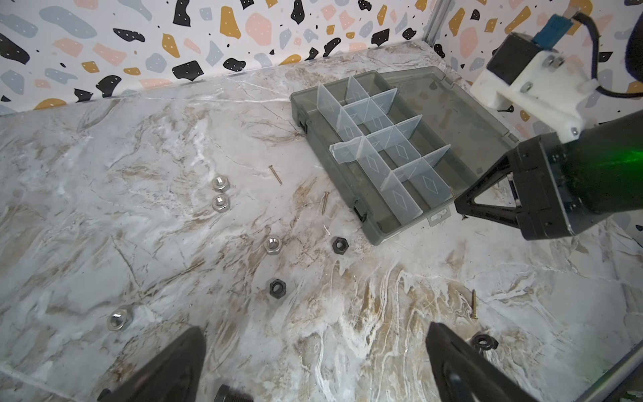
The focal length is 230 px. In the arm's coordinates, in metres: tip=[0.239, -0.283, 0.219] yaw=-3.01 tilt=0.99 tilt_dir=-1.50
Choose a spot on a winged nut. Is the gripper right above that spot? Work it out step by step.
Winged nut: at (483, 342)
Spot straight below the gripper: (300, 349)
Gap right in the picture ≈ 0.235 m
Gap up in the picture ≈ 0.004 m
Picture right, in the arm's axes = (cos(yaw), sin(yaw)) = (cos(-3.01), sin(-3.01)) = (-0.991, -0.131)
Picture up, in the arm's axes = (-sin(yaw), cos(yaw)) = (0.131, -0.991)
Move = gap right × picture right + gap up × picture up = 0.235 × (-0.991, -0.131) + 0.004 × (0.131, -0.991) = (-0.232, -0.035) m
New position = tip + move = (0.239, -0.283) + (-0.232, -0.035) = (0.007, -0.318) m
Length of the move = √((-0.232)² + (-0.035)²) = 0.235 m
Lined up (within 0.02 m)? 0.235 ≥ 0.02, so no
